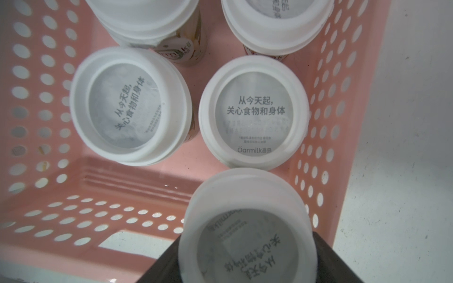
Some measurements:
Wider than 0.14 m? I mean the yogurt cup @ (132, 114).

No.

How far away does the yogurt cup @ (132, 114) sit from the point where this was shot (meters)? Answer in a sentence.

From where the picture was taken, the yogurt cup @ (132, 114) is about 0.103 m away.

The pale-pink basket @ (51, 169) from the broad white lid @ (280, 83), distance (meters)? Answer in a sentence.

As the crow flies, the pale-pink basket @ (51, 169) to the broad white lid @ (280, 83) is 0.229 m.

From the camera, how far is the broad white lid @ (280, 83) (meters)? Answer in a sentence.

The camera is separated from the broad white lid @ (280, 83) by 0.101 m.

